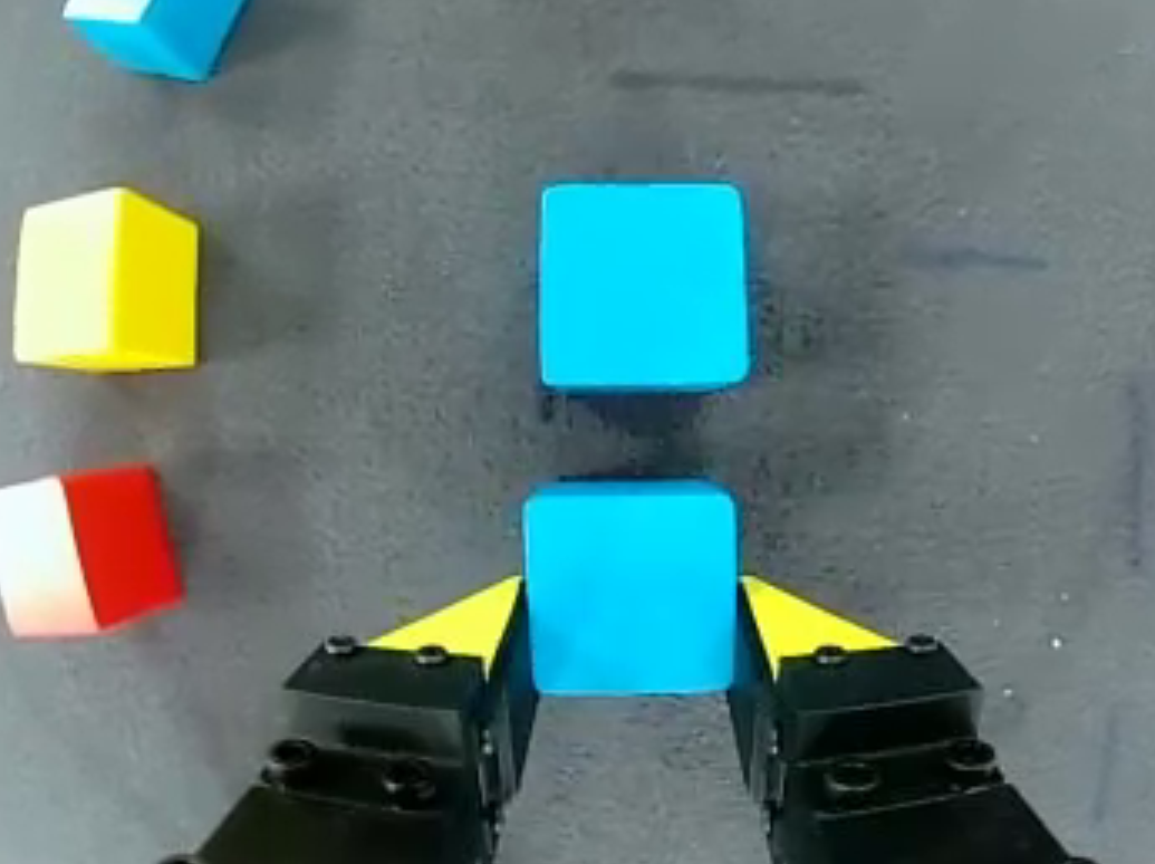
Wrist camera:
the blue cube at pixel (631, 587) - width: 1 inch
